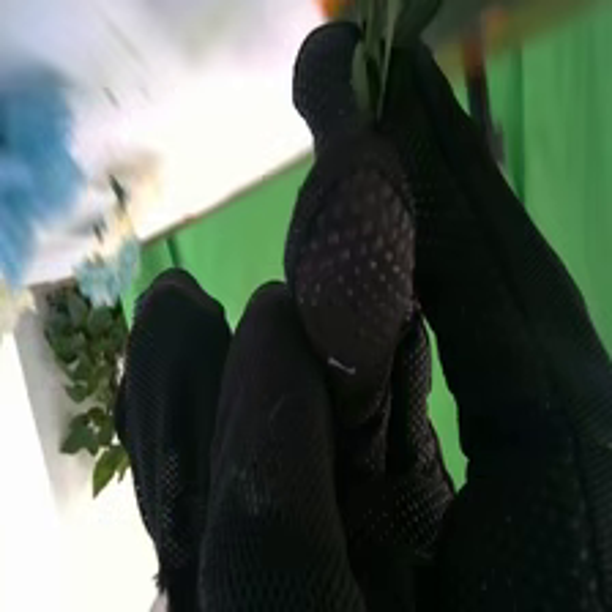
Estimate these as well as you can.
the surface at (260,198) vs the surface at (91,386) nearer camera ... the surface at (260,198)
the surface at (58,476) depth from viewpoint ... 252 cm
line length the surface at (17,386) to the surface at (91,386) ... 46 cm
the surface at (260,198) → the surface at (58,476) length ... 250 cm
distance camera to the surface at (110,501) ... 287 cm
